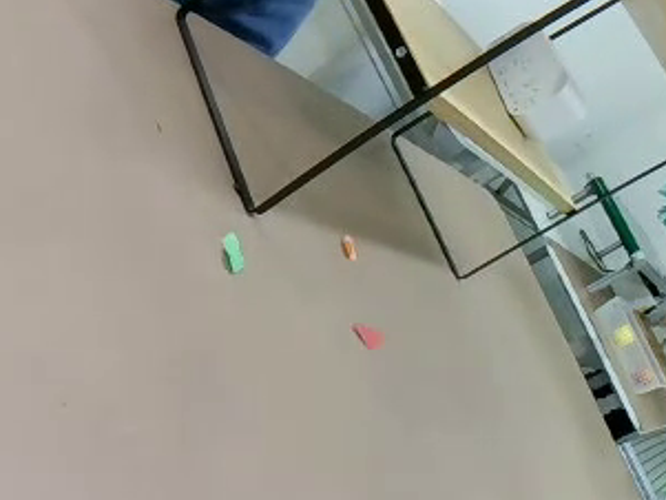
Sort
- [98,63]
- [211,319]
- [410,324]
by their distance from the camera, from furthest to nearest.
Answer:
[410,324] → [98,63] → [211,319]

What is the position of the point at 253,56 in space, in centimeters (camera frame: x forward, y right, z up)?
(75.3, -7.8, 18.5)

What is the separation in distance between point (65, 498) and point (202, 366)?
0.140m

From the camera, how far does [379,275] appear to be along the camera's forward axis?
729 mm

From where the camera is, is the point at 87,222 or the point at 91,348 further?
the point at 87,222

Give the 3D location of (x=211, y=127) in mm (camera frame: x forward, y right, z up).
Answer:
(606, -94, 95)

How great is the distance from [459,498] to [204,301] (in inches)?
11.16

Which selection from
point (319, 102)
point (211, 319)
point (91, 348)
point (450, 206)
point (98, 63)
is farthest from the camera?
point (450, 206)

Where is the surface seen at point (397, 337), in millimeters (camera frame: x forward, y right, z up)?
(687, 55, -75)

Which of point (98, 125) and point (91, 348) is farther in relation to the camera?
point (98, 125)

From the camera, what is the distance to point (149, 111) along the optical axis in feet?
1.783

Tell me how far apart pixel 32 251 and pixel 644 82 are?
338.1cm

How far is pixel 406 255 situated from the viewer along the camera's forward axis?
81.8 cm

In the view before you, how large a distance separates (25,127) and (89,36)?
0.130 meters

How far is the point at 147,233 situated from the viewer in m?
0.465

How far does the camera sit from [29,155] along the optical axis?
1.354 feet

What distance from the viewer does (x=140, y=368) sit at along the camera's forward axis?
0.399 meters

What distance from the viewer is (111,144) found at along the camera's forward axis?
1.585 feet

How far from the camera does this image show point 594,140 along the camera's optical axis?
12.067 feet

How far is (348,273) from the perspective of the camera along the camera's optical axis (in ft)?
2.221

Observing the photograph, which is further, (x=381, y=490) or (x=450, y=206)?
(x=450, y=206)

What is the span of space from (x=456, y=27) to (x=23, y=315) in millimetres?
537

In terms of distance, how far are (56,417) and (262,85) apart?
18.30 inches
